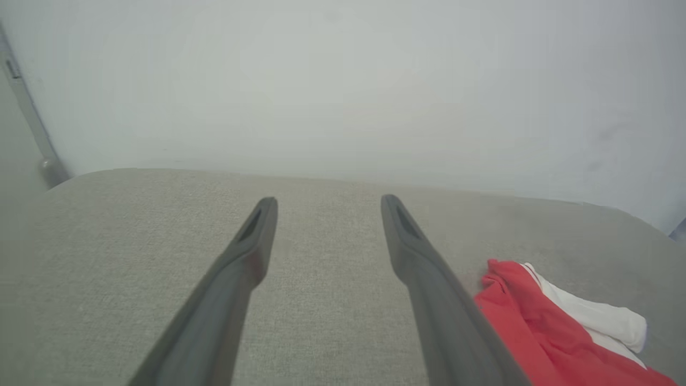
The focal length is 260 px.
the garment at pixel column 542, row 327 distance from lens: 22.4 cm
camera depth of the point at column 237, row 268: 7.2 cm
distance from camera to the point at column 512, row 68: 55.5 cm
